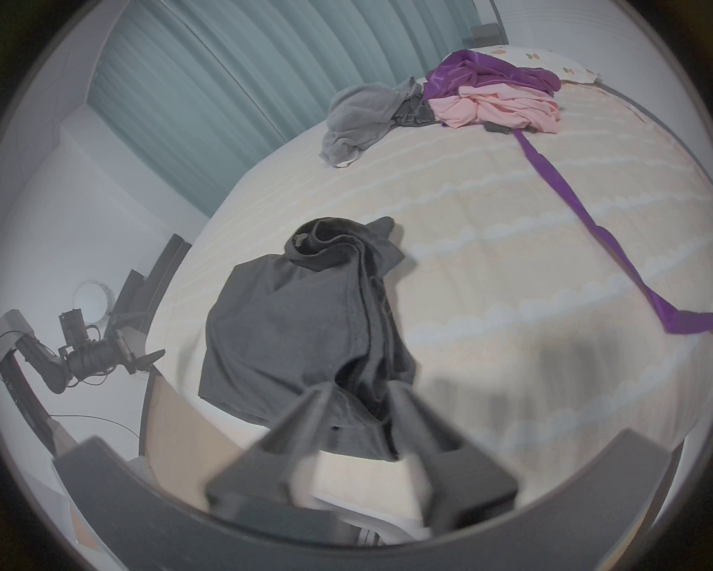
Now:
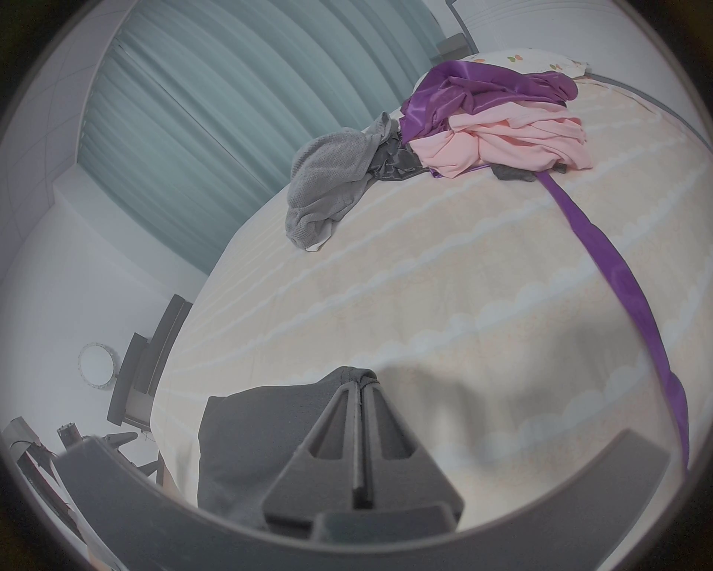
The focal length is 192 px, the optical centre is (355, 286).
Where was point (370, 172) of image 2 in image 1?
[394, 118]
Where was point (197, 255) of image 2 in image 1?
[201, 198]
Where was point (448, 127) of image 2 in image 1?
[457, 93]
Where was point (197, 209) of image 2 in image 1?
[207, 150]
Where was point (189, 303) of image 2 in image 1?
[189, 243]
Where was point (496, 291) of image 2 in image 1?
[471, 175]
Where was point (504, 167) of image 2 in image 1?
[491, 123]
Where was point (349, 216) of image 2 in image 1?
[374, 146]
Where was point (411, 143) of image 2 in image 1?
[429, 101]
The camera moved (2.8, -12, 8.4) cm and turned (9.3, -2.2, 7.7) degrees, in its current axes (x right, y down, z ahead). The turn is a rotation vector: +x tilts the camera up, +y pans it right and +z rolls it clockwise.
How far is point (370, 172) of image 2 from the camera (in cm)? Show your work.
Same point in image 1: (394, 118)
Lens distortion: too large to triangulate
Depth ≈ 32.4 cm
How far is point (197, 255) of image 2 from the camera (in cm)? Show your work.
Same point in image 1: (201, 198)
Lens distortion: too large to triangulate
Depth ≈ 189.5 cm
